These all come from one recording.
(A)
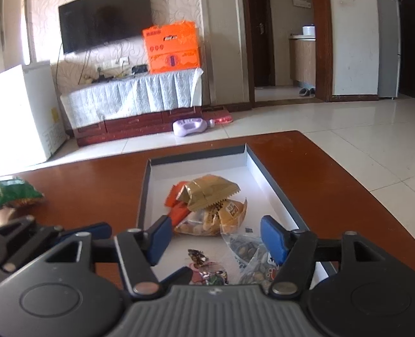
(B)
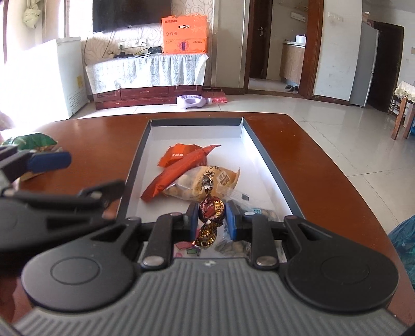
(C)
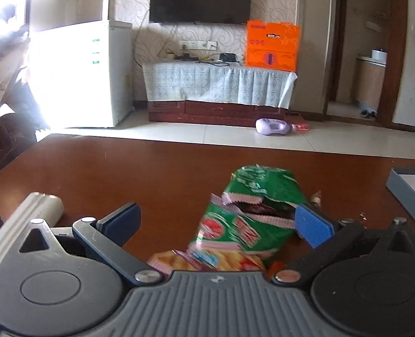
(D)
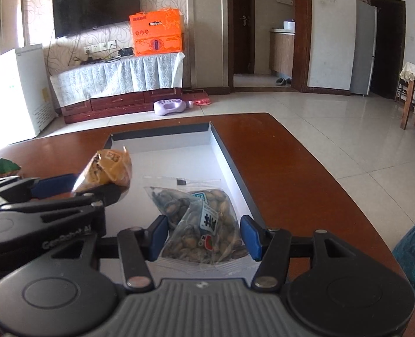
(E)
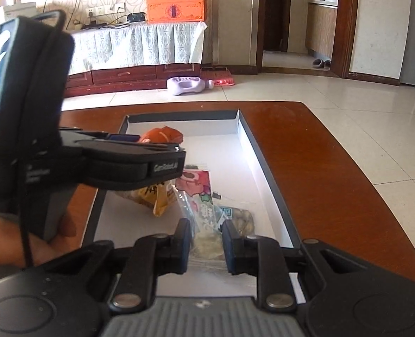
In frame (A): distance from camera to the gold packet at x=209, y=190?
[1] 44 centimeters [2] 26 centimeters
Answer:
2
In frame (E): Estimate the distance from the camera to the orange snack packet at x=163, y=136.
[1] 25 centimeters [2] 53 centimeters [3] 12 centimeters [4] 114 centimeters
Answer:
1
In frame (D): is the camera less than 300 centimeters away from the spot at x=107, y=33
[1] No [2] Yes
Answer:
2
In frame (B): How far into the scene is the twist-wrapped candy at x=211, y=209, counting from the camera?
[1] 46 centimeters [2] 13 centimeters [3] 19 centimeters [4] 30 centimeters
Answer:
2
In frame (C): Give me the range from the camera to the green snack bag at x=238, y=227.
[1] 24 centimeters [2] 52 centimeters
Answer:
1
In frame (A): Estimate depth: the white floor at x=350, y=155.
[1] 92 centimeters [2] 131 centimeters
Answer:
2
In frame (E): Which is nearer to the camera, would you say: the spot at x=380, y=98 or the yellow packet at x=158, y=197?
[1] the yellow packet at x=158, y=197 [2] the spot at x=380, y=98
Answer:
1
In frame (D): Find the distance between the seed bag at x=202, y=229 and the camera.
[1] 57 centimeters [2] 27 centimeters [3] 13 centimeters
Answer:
3
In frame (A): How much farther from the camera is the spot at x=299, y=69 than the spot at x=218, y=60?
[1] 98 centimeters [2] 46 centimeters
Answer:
1
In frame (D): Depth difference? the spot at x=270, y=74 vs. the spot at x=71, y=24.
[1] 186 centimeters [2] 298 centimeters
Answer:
1
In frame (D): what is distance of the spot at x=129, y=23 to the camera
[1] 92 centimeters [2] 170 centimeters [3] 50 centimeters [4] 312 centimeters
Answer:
2
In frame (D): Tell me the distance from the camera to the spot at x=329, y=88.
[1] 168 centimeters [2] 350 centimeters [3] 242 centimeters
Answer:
3
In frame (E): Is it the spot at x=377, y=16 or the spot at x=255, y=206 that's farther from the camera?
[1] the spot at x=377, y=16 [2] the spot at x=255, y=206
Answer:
1
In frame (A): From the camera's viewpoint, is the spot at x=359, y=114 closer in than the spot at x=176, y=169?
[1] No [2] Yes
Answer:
1
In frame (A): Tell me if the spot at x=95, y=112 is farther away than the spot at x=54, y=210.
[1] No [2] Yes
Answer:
2
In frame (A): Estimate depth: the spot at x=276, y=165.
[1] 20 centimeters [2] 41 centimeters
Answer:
2
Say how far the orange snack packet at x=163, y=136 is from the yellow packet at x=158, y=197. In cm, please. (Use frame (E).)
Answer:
6 centimeters
